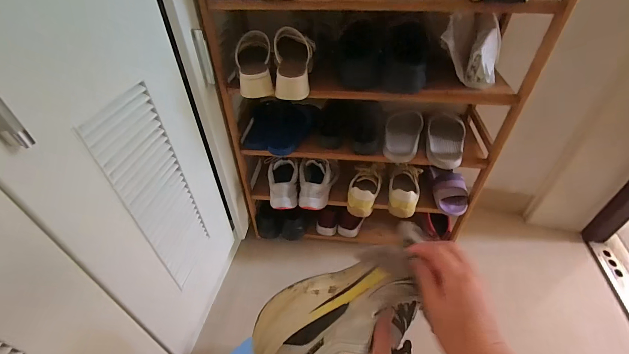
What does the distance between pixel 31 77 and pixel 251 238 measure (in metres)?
0.81

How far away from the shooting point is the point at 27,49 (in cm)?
32.2

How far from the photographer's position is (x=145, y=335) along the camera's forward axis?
595mm

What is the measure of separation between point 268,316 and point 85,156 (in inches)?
13.39

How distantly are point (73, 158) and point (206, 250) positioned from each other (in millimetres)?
469

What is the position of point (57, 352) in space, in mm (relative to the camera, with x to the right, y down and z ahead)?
(-360, 245, 416)

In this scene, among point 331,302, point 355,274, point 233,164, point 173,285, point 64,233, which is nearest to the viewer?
point 331,302

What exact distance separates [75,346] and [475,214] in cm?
126.2

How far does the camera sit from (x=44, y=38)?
0.35 m

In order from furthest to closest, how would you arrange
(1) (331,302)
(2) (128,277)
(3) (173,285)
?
(3) (173,285) > (2) (128,277) > (1) (331,302)

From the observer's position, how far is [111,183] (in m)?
0.47

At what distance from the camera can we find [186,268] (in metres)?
0.72

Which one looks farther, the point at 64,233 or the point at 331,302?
the point at 64,233

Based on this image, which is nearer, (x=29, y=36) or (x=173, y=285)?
(x=29, y=36)

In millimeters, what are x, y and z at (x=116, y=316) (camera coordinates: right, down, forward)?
(-342, 242, 514)

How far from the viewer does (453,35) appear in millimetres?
668

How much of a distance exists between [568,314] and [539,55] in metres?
0.83

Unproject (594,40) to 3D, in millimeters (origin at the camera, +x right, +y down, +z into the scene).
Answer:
(705, -344, 748)

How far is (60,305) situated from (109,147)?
0.23 metres

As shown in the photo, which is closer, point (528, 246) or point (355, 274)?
point (355, 274)

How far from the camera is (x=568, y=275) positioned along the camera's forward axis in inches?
39.82

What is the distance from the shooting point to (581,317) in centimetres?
91.4

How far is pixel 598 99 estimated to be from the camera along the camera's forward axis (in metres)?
0.83
